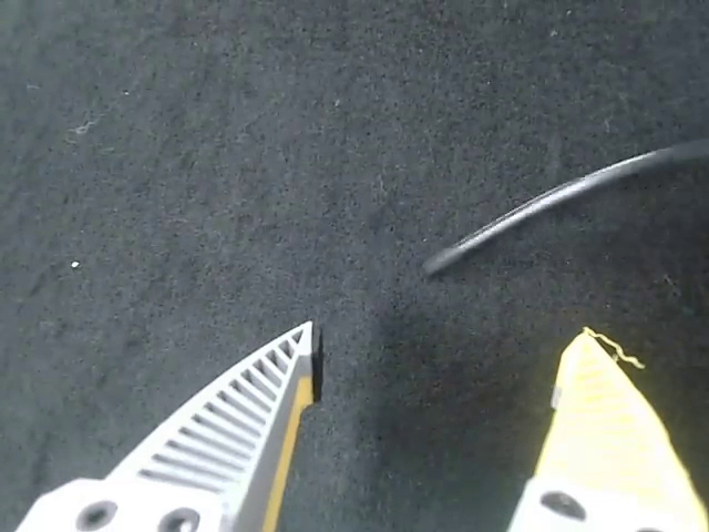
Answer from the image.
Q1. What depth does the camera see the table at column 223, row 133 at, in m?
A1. ~0.173 m

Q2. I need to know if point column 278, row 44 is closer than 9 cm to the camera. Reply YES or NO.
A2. NO

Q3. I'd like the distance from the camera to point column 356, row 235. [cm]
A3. ~15.8 cm

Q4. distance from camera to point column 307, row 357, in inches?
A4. ~4.3 in

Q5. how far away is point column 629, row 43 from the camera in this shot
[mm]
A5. ~157 mm

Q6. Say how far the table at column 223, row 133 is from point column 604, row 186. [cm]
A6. ~12.2 cm

